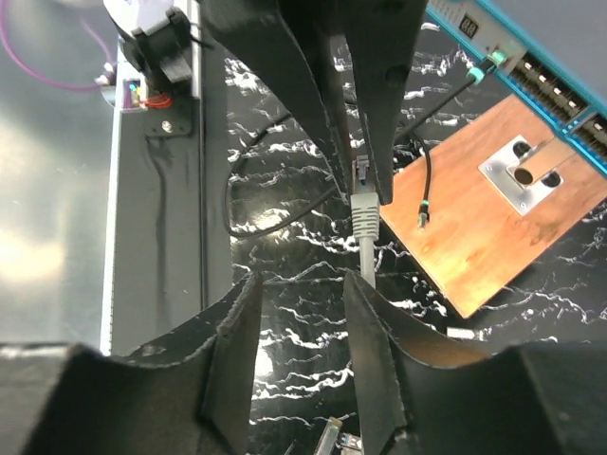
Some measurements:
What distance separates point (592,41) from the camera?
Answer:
about 264 mm
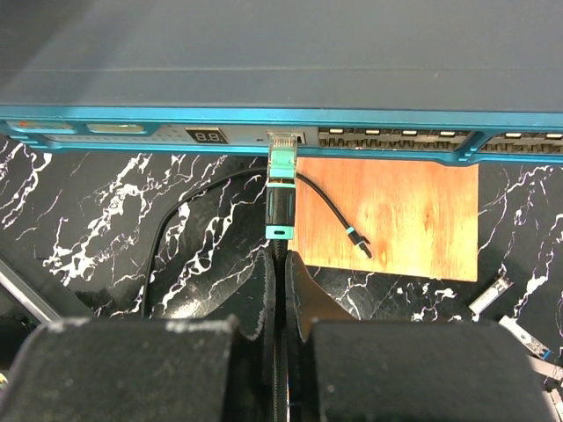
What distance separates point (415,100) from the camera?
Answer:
about 119 mm
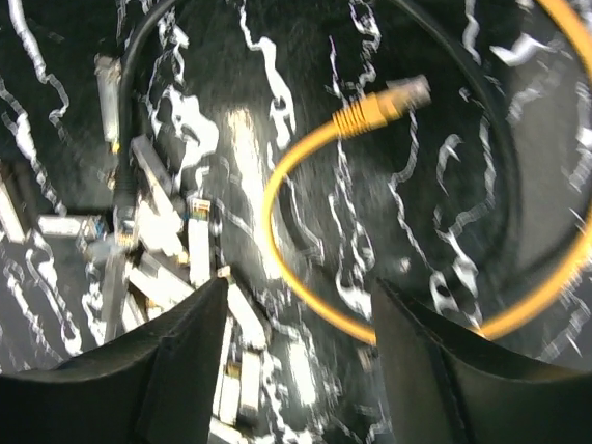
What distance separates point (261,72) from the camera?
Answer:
about 204 mm
